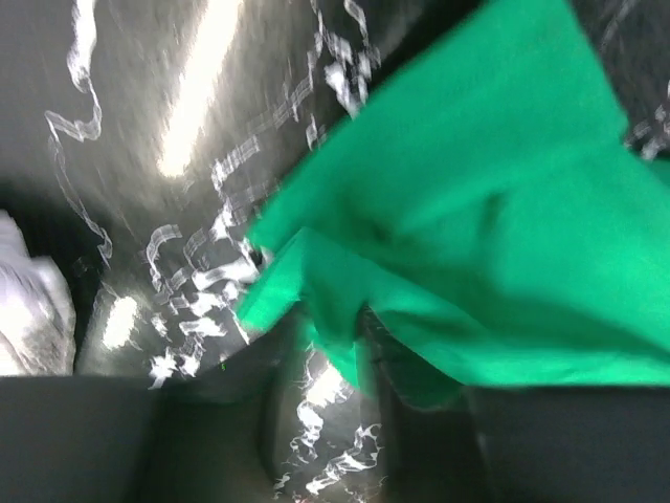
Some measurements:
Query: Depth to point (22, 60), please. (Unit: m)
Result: It's roughly 0.14 m from the lens.
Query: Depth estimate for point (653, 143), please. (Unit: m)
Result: About 0.16 m.
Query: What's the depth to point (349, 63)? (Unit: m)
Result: Approximately 0.14 m.
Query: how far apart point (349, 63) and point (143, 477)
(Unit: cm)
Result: It comes to 13 cm.
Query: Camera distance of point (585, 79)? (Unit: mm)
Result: Looks like 128 mm.
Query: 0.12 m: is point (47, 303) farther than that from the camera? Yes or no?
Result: yes
